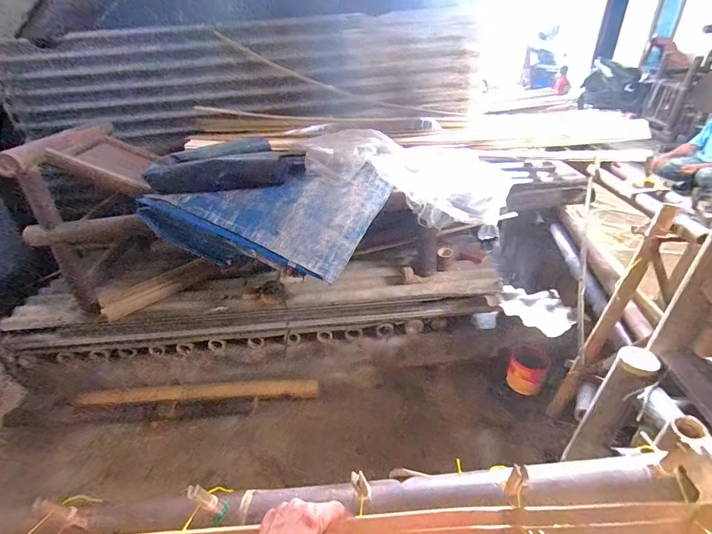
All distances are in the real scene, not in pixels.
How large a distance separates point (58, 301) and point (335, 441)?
4.536ft

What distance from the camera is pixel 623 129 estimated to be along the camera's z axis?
5.446 feet

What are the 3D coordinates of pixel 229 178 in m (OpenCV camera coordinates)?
(-0.447, -0.311, 1.284)

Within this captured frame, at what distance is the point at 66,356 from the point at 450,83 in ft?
7.126

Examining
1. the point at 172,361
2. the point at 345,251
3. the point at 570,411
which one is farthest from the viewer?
the point at 172,361

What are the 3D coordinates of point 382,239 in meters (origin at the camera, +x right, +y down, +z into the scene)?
(0.114, -0.117, 1.563)

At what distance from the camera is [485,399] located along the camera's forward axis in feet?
5.161

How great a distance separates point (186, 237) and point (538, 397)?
153.6 centimetres

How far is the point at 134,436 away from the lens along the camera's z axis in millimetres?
1480

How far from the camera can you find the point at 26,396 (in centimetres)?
149.4

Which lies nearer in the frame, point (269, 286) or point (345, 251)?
point (345, 251)

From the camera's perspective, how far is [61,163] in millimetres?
1494

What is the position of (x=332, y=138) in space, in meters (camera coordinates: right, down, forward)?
(-0.084, -0.463, 1.313)

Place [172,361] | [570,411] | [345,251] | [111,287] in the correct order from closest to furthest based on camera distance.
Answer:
[345,251], [570,411], [172,361], [111,287]

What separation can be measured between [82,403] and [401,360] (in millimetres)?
1395

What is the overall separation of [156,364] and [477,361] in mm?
1408

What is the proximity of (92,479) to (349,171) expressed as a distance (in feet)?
4.822

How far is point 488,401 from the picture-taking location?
1566 millimetres

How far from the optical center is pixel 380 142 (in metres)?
1.355

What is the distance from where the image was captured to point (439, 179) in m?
1.497

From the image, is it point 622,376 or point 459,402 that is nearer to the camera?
point 622,376

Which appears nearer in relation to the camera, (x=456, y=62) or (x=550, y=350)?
(x=550, y=350)

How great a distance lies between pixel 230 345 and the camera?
5.148 ft
